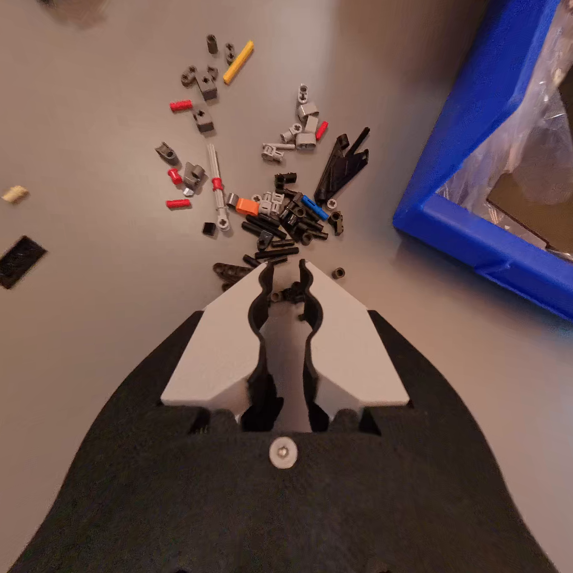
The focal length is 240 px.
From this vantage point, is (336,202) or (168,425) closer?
(168,425)

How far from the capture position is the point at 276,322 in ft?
0.550

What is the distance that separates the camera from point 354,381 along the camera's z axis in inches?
2.67

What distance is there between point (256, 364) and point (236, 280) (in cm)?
10.0

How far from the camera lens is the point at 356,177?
0.608ft

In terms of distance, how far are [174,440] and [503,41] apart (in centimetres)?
22.0

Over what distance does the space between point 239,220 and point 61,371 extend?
0.489 ft

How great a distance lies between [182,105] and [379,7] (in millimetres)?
189

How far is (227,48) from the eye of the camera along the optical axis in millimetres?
182

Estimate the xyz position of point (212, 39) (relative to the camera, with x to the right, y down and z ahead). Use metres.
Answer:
(-0.055, -0.185, 0.180)

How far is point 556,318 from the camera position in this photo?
18.8cm

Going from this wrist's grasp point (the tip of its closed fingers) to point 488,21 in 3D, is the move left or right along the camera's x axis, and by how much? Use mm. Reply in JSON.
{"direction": "right", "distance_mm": 153}

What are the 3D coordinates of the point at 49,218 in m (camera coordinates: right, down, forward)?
(-0.158, -0.045, 0.160)

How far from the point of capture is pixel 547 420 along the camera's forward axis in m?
0.178

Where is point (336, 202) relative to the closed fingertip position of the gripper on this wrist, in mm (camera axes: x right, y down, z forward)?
(36, -47, 25)

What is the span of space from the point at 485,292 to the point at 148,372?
8.88 inches

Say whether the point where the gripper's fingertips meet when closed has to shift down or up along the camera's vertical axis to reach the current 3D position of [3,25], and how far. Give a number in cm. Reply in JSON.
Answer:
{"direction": "up", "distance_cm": 17.0}

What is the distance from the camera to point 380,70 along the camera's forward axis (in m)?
0.198

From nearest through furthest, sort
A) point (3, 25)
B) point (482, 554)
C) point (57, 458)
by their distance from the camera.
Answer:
point (482, 554) < point (57, 458) < point (3, 25)

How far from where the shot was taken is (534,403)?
0.585ft

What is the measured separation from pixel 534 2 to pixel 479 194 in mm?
78

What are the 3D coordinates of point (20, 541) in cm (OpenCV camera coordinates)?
(-15.4, 14.7, 13.9)

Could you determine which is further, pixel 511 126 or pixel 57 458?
pixel 57 458

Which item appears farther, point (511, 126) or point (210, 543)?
point (511, 126)

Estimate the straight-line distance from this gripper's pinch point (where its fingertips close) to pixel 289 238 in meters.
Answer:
0.029

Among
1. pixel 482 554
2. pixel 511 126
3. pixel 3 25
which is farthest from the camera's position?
pixel 3 25

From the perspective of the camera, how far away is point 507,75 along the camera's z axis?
3.74 inches
